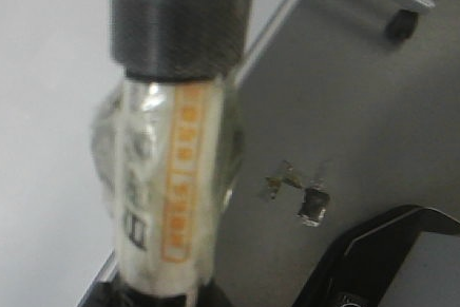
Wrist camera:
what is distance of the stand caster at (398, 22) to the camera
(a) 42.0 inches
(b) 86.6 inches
a
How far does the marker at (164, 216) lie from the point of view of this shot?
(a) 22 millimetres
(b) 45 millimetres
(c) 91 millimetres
c
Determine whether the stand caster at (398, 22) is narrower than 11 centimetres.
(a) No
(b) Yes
b
